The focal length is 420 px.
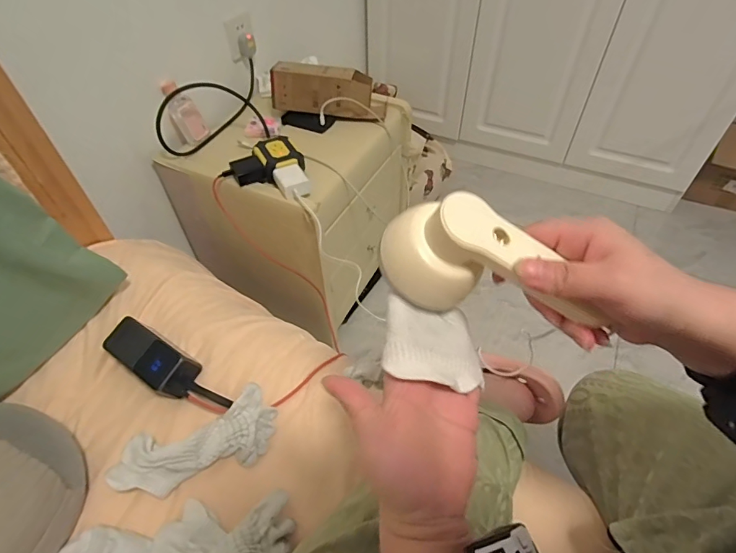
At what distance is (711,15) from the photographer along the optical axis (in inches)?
47.93

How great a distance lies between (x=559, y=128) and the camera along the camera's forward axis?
152.3 cm

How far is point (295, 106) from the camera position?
100.1 cm

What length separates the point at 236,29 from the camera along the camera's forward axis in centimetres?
102.0

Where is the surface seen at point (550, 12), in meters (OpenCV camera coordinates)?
(0.583, -0.842, 1.350)

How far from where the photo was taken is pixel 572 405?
0.659m

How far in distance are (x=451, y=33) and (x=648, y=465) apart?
152.1cm

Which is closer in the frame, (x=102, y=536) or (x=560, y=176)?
(x=102, y=536)

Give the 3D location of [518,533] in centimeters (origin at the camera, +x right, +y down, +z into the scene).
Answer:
(8.4, 14.4, 23.7)

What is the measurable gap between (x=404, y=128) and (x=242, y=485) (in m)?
0.874

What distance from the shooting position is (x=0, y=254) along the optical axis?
0.489 m

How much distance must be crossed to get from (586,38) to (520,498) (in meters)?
1.430

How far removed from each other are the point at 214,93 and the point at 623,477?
1018mm

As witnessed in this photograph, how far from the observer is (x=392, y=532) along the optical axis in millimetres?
263

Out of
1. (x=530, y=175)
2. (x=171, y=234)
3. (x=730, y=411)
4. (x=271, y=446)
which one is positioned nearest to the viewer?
(x=730, y=411)

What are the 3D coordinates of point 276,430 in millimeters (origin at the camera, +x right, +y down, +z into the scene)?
(-114, 192, 527)

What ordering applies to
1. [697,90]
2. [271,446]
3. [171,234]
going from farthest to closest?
1. [697,90]
2. [171,234]
3. [271,446]

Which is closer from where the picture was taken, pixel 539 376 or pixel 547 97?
pixel 539 376

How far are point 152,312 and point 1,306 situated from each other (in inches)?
6.82

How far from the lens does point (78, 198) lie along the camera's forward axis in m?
0.680

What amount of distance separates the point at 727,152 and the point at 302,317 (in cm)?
148.6

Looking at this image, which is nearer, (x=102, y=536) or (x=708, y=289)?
(x=708, y=289)

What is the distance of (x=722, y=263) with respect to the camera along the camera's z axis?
1.411 m
